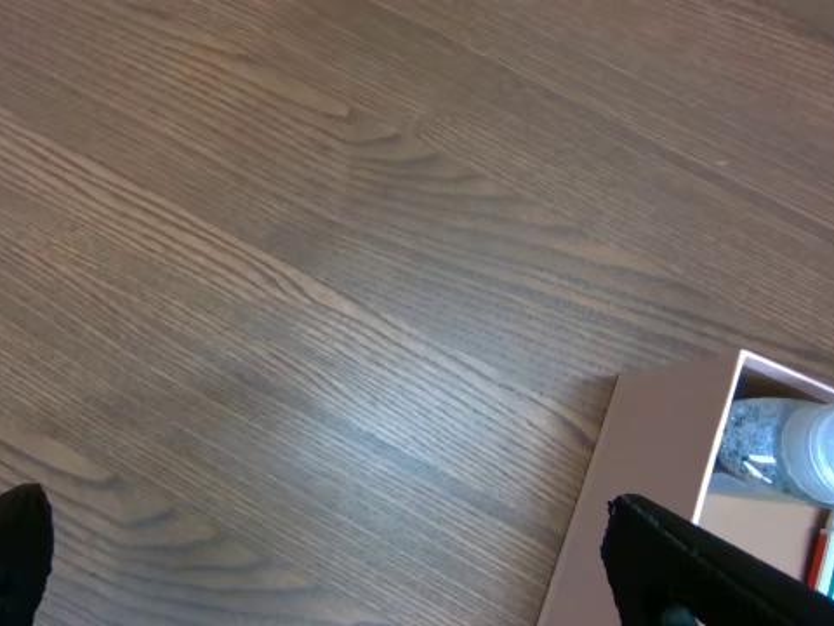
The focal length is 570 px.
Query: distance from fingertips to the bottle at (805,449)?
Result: around 25 centimetres
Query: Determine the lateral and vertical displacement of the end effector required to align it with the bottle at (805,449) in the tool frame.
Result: right by 20 centimetres, down by 9 centimetres
